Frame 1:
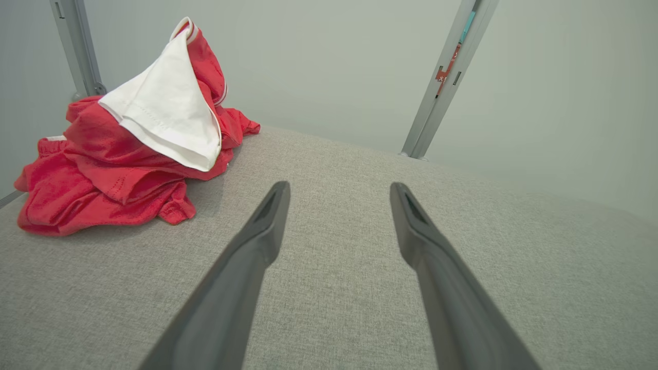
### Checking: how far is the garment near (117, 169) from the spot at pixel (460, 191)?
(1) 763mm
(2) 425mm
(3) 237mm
(2) 425mm

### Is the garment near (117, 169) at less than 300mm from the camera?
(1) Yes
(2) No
(1) Yes

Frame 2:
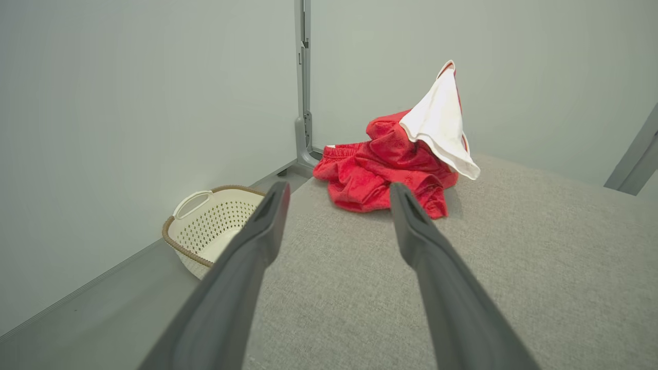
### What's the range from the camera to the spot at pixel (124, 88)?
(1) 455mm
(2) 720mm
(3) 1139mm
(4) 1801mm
(1) 455mm

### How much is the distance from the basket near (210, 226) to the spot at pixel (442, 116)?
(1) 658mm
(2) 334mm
(1) 658mm

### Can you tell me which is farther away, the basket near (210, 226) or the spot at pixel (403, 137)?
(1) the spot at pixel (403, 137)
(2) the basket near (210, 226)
(2) the basket near (210, 226)

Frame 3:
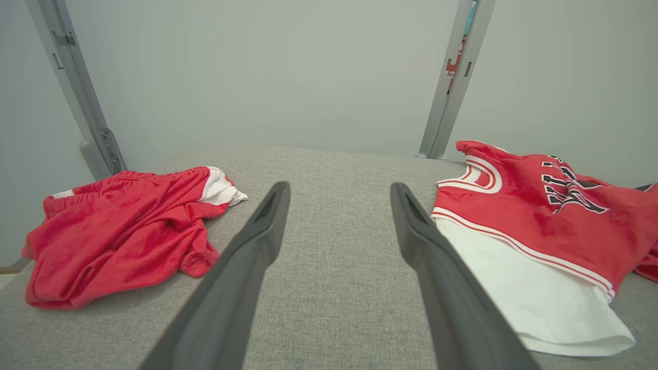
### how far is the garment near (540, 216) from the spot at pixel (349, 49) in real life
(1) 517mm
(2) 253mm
(1) 517mm

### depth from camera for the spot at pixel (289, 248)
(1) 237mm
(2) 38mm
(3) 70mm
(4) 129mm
(1) 237mm

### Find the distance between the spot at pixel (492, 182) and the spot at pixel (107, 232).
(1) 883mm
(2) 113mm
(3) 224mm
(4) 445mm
(4) 445mm

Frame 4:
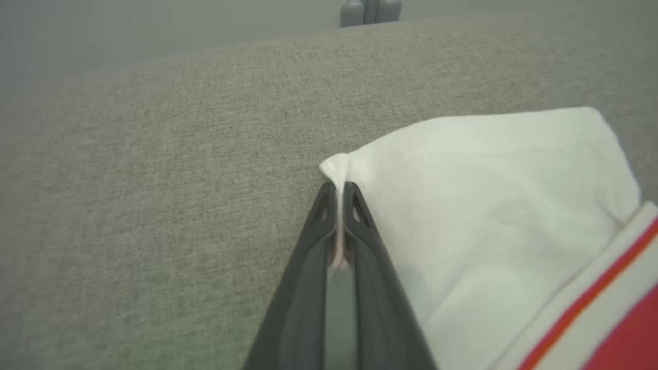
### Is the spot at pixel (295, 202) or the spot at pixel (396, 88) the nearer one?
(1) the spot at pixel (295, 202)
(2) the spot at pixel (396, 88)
(1) the spot at pixel (295, 202)

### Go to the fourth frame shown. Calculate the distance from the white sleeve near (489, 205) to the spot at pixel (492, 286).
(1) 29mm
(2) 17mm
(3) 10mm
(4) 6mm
(1) 29mm

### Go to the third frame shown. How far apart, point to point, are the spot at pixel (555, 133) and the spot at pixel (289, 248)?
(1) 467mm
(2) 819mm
(2) 819mm

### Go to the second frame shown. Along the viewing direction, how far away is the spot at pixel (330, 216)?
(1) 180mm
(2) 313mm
(2) 313mm

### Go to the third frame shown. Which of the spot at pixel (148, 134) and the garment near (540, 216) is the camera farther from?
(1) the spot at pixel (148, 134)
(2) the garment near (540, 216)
(1) the spot at pixel (148, 134)

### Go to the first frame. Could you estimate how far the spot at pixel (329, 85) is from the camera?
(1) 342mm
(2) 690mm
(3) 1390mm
(2) 690mm

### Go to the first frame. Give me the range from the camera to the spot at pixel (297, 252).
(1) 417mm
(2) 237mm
(2) 237mm

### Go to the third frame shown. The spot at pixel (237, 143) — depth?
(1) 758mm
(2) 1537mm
(1) 758mm

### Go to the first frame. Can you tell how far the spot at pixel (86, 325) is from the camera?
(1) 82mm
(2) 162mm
(2) 162mm

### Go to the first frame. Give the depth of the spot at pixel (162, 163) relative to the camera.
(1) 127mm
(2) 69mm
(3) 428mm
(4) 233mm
(4) 233mm

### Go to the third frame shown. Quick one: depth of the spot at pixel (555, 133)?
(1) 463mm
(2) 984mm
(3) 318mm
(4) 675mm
(4) 675mm

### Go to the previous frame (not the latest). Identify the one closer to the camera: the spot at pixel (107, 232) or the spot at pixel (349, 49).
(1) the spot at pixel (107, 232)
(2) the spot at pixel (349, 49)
(1) the spot at pixel (107, 232)

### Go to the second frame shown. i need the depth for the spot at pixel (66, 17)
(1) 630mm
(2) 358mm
(2) 358mm

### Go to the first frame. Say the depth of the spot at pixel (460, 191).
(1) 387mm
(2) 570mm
(1) 387mm

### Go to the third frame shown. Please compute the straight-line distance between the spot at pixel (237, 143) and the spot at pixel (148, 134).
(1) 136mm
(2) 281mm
(2) 281mm

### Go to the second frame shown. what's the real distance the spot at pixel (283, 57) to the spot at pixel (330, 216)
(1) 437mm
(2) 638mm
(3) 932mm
(2) 638mm

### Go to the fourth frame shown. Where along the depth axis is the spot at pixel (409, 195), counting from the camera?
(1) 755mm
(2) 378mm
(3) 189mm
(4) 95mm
(4) 95mm

